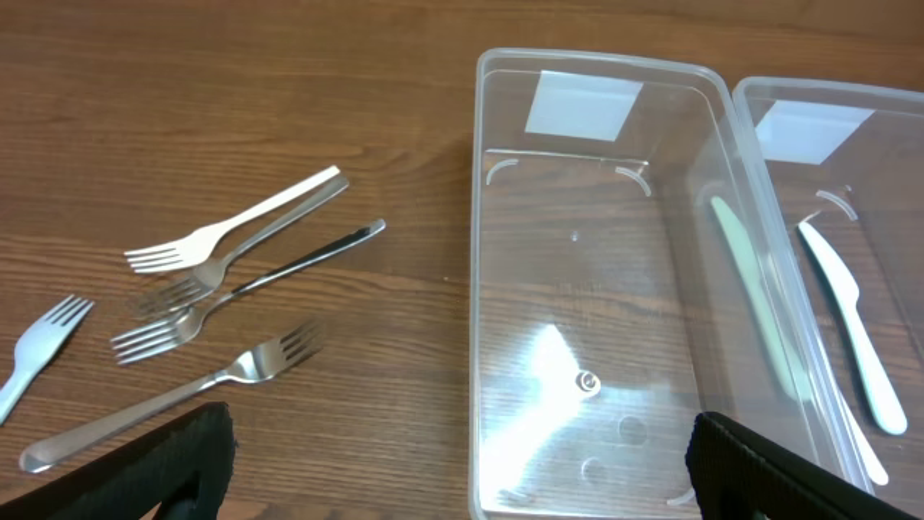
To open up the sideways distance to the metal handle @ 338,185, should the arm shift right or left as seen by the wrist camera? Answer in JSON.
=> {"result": "right"}
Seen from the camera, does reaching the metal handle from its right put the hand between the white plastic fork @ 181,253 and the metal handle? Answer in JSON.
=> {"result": "no"}
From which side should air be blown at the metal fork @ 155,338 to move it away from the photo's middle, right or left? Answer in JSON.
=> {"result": "right"}
